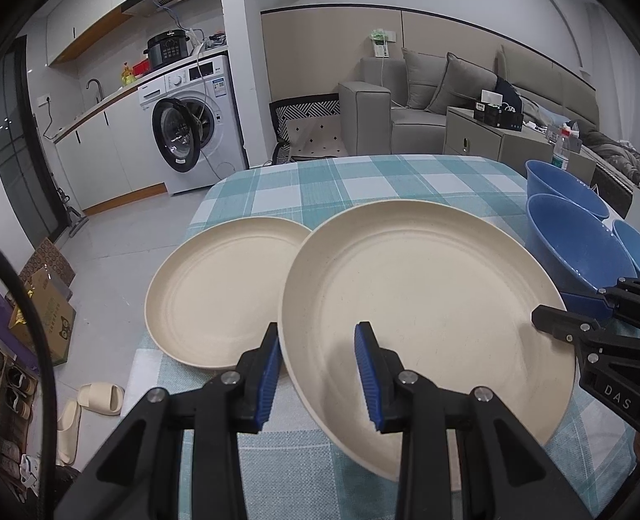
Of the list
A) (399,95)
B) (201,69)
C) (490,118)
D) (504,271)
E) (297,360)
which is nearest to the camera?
(297,360)

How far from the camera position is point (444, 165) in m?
0.463

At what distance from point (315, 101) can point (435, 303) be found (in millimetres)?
1976

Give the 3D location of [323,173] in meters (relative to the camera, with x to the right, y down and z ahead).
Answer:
(0.006, -0.159, 0.452)

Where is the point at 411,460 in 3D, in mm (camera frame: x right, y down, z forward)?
(21, 45, 42)

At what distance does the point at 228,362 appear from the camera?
19.4 centimetres

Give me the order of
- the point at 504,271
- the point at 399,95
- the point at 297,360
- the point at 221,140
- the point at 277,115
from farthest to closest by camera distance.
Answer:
1. the point at 277,115
2. the point at 399,95
3. the point at 221,140
4. the point at 504,271
5. the point at 297,360

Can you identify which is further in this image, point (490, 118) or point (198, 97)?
point (198, 97)

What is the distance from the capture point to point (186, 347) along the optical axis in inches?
7.85

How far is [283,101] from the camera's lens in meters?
1.660

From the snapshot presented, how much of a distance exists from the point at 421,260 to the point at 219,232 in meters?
0.241

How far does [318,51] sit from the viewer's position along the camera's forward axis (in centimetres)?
140.6

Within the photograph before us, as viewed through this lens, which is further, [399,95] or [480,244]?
[399,95]

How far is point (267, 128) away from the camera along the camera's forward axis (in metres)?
1.513

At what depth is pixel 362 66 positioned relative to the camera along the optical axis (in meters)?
1.426

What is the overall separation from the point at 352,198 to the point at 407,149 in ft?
3.515

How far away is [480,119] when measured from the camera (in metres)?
0.682

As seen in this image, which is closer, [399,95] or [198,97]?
[198,97]

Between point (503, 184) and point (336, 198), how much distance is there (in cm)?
35.1

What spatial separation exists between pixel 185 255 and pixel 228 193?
0.193 meters

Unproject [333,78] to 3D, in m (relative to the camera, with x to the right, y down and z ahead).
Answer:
(0.100, -1.370, 1.563)

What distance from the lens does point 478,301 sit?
14.5 centimetres

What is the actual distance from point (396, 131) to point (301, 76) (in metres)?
0.978
